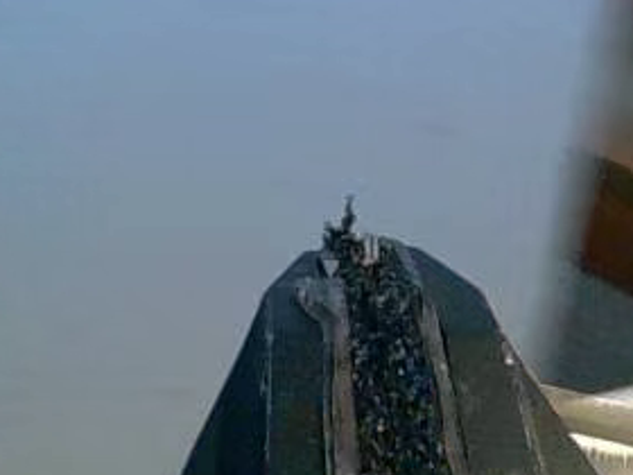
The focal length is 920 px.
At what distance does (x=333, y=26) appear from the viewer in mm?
264

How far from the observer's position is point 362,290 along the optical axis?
92 mm

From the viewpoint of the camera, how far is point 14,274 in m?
0.265

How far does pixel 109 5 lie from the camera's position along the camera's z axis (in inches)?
9.33

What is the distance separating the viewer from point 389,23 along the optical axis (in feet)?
0.886

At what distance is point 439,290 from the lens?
92mm

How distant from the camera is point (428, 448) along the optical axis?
76 millimetres

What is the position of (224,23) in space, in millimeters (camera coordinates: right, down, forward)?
(-26, -60, 251)

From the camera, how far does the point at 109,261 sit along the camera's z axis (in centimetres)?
27.4

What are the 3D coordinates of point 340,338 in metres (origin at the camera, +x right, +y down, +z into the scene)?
(0.002, 0.009, 0.086)

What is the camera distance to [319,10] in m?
0.260
